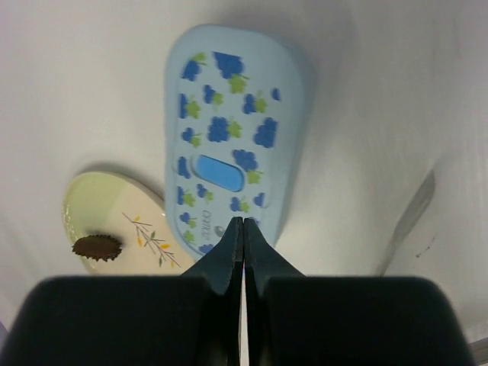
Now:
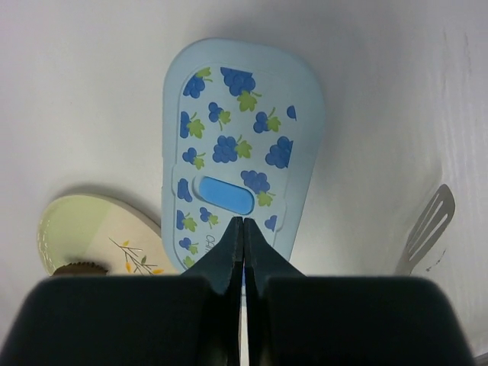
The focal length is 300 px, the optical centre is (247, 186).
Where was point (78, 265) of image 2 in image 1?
[96, 237]
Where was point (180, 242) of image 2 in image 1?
[180, 216]
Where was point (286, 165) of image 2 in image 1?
[272, 145]
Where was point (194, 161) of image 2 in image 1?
[192, 140]
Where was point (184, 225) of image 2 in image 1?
[183, 200]
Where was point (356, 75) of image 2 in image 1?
[347, 61]
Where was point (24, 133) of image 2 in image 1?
[51, 114]
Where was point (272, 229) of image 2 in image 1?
[260, 206]
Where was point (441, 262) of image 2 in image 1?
[431, 249]
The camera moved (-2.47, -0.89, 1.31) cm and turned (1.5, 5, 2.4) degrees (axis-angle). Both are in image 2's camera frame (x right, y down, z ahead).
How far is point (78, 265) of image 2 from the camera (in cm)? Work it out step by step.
In image 1: (96, 237)
Lens distortion: small
Without the rotation = (96, 237) rotated by (-1.5, -5, -2.4) degrees = (63, 255)
Shift in x = 63 - 78 = -15 px
Pixels from centre = 63 - 247 = -184 px
Depth = (focal length * move right - pixels from centre * move ahead) / shift = (300 * (-2.47) - (-184) * 1.31) / (-15) = (-741 - (-241.04)) / (-15) = -499.96 / (-15) = 33.3 cm
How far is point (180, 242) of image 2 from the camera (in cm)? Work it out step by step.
In image 1: (180, 216)
Lens distortion: small
Without the rotation = (180, 216) rotated by (-1.5, -5, -2.4) degrees = (153, 228)
Shift in x = 153 - 180 = -27 px
Pixels from centre = 153 - 247 = -94 px
Depth = (focal length * move right - pixels from centre * move ahead) / shift = (300 * (-2.47) - (-94) * 1.31) / (-27) = (-741 - (-123.14)) / (-27) = -617.86 / (-27) = 22.9 cm
